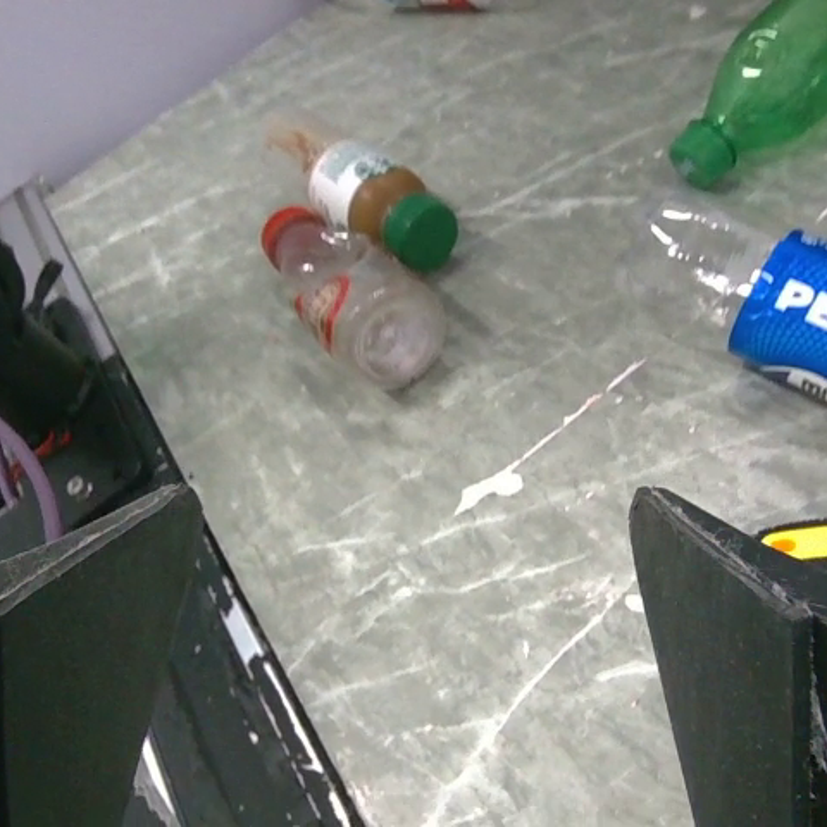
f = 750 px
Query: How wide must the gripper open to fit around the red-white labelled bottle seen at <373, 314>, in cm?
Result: 5.6 centimeters.
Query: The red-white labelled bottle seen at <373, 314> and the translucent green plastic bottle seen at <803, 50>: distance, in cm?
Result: 24.8 centimeters.
